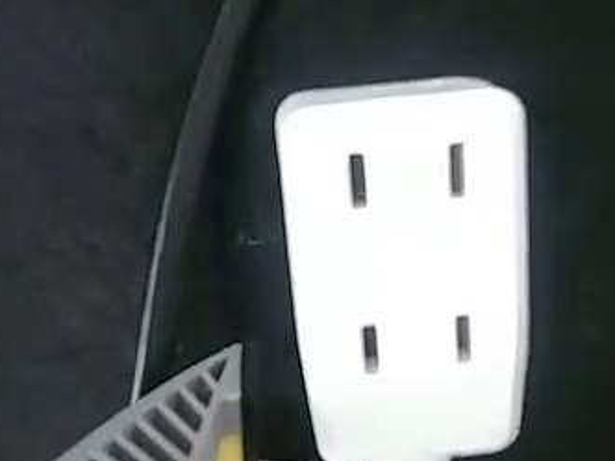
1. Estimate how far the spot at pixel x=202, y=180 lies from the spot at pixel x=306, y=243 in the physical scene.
Approx. 0.025 meters.
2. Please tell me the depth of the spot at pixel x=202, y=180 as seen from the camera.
Approx. 0.119 meters.
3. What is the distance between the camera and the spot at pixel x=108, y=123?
Approx. 0.117 meters.
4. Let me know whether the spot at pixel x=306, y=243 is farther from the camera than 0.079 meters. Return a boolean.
True
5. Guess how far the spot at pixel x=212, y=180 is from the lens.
Approx. 0.119 meters.
